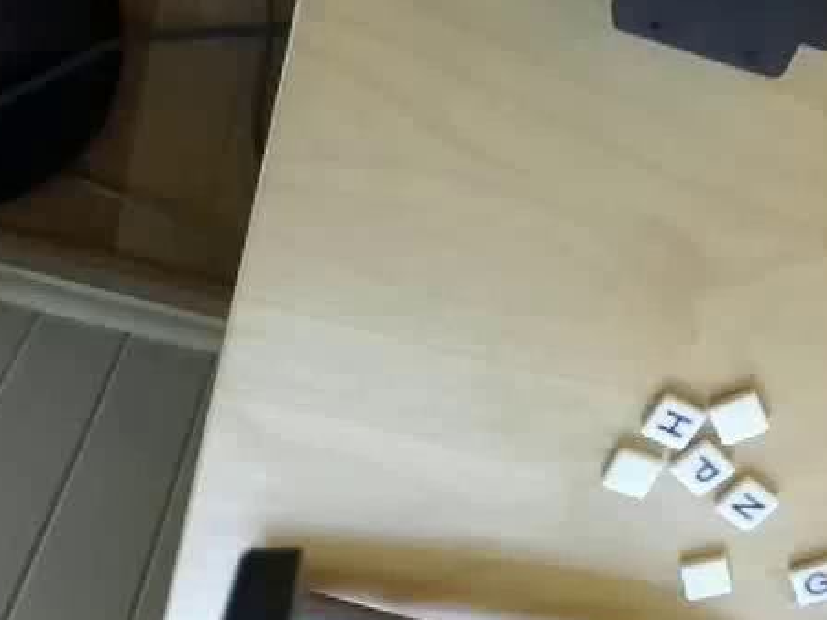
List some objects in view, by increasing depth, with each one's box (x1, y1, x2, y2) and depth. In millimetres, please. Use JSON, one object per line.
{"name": "white letter tile", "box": [710, 389, 768, 446], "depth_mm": 508}
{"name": "white letter tile", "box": [640, 391, 706, 451], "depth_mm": 511}
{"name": "white letter tile", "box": [601, 444, 666, 499], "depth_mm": 524}
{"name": "white letter tile", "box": [669, 440, 737, 497], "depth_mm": 524}
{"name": "white letter tile", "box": [717, 475, 779, 532], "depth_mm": 532}
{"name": "white letter tile", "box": [680, 550, 733, 602], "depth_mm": 553}

